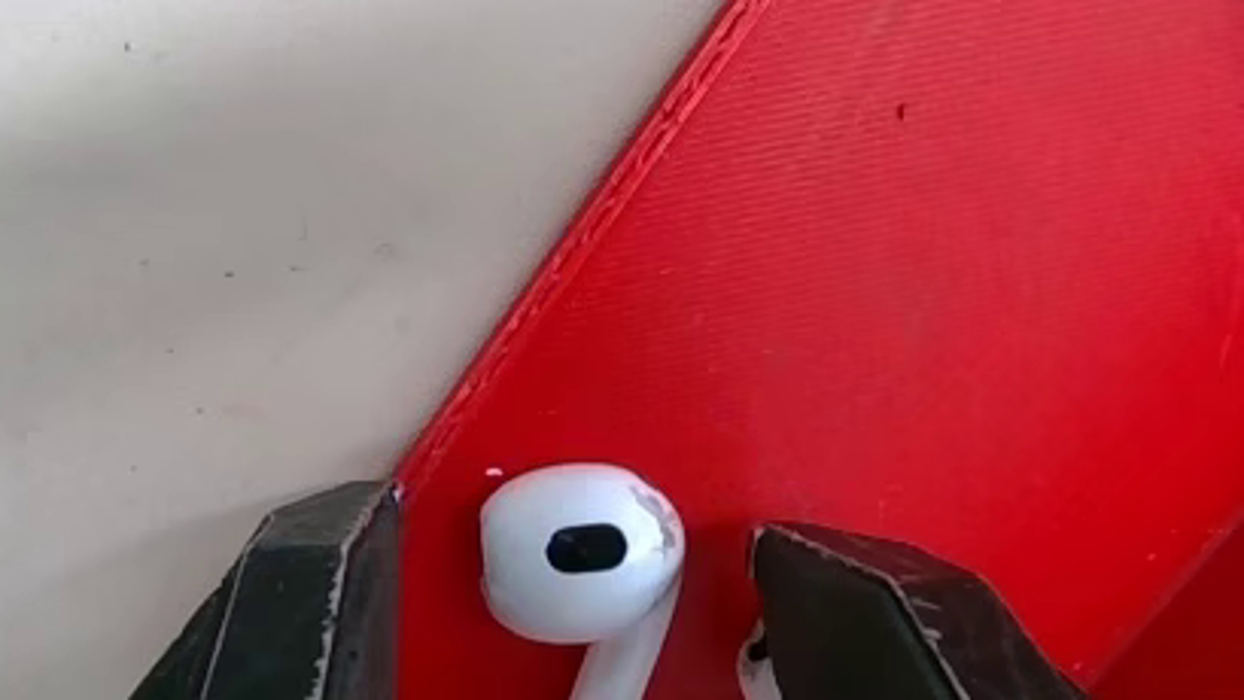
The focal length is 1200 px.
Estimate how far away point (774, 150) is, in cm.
10.1
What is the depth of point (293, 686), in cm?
6.9
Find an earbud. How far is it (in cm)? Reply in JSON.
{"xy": [579, 540], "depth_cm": 10.1}
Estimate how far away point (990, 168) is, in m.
0.10
